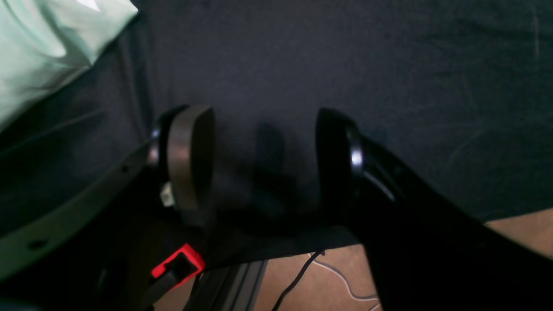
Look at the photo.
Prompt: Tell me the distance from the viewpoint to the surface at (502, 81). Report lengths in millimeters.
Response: 166

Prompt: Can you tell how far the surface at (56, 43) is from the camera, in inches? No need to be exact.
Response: 6

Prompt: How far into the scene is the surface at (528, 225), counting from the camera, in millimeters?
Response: 917

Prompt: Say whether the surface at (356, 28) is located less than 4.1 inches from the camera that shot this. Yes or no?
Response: no

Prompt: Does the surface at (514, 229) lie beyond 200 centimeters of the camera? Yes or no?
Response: no

